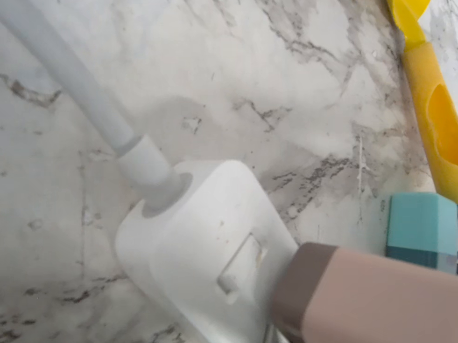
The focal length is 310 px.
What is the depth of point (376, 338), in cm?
7.0
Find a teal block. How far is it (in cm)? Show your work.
Location: (421, 229)
Endpoints: (387, 227), (457, 234)
Span in pixels = √((457 - 387)² + (234 - 227)²) = 70 px
True span ≈ 4.0 cm
Depth = focal length × true span / span in pixels = 310 × 4.0 / 70 = 17.7 cm
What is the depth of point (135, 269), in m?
0.088
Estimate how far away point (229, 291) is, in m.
0.087
